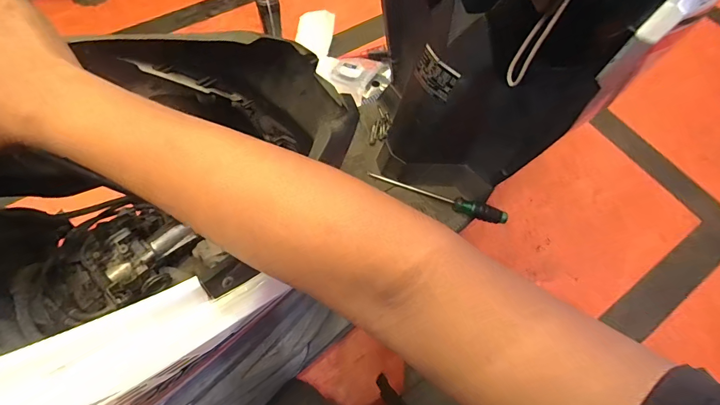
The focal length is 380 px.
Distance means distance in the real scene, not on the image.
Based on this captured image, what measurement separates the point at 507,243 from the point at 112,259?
2.991 ft

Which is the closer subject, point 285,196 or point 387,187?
point 285,196

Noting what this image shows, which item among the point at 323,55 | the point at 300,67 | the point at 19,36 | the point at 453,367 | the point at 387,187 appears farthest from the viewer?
the point at 323,55

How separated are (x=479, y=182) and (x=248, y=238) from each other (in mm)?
640

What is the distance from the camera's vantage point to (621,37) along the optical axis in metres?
0.350

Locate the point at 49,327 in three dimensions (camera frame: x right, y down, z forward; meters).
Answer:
(-0.374, 0.151, 0.453)

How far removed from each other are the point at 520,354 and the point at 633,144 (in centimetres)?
141.2

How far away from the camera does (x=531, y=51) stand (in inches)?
16.94

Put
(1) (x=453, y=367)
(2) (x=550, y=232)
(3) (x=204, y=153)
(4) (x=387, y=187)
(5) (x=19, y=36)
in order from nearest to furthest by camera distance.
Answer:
(1) (x=453, y=367) < (3) (x=204, y=153) < (5) (x=19, y=36) < (4) (x=387, y=187) < (2) (x=550, y=232)

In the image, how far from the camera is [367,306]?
0.697 ft

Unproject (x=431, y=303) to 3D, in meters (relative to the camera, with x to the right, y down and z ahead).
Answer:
(0.036, 0.052, 0.192)

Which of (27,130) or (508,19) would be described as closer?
(27,130)

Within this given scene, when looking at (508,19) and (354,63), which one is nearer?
(508,19)

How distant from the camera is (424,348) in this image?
0.196m

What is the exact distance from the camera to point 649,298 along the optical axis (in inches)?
41.23

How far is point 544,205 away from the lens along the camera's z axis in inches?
43.61

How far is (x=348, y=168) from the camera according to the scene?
775mm

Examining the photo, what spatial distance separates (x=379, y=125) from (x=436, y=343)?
0.689 metres

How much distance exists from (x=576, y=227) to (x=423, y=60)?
0.814 metres

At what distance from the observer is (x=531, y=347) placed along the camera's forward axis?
173 mm

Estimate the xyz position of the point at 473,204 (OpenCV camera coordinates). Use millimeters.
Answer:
(226, 5, 746)

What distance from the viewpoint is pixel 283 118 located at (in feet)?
1.752

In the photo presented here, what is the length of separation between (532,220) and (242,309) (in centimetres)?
99.2
